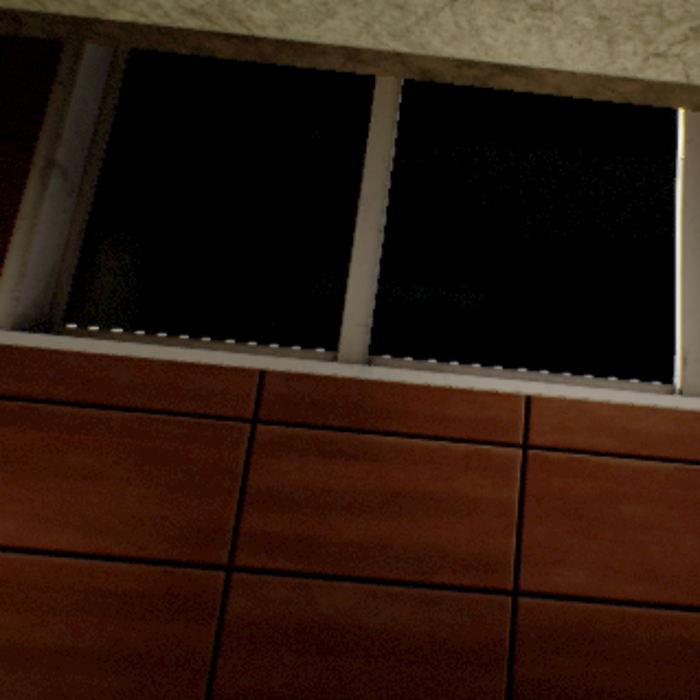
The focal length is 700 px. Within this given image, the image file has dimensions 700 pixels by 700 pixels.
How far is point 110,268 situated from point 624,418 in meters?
2.14

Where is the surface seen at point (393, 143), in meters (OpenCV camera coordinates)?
(0.20, -0.89, 2.94)

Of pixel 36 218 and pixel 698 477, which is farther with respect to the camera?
pixel 36 218

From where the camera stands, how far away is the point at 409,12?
235cm

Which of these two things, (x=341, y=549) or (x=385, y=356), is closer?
(x=341, y=549)

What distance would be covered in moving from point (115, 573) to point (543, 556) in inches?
58.6

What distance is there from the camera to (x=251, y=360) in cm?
266

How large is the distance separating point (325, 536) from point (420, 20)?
1.88 m

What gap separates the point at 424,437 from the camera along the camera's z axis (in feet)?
8.75

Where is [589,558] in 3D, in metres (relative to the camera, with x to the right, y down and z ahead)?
(0.88, 0.74, 2.56)

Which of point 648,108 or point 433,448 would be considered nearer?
point 433,448

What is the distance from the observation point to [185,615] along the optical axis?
2695 mm

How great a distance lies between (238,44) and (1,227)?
115 centimetres

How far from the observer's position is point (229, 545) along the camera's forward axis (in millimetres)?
2704

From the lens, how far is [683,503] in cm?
254

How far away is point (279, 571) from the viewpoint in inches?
105

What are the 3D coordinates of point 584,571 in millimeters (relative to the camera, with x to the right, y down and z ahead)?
(856, 781, 2553)

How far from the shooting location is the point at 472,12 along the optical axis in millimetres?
2277

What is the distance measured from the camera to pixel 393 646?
8.55 feet

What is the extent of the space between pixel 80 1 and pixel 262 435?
1758 mm

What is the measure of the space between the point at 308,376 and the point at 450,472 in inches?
25.2
